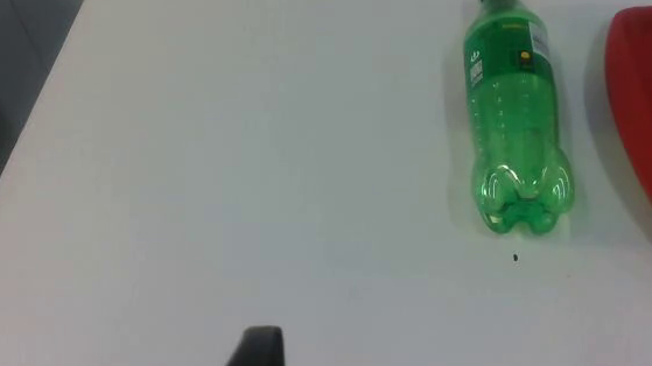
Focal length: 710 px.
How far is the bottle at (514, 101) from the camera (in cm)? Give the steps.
Actual size ≈ 5.7 cm
Endpoints: (468, 105), (555, 99)
Apparent size = √((555 − 468)² + (105 − 99)²) = 87 px
Depth = focal length × actual size ÷ apparent size = 710 × 5.7 ÷ 87 = 46.5 cm
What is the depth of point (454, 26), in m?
0.611
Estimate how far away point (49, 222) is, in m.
0.509
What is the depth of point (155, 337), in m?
0.443
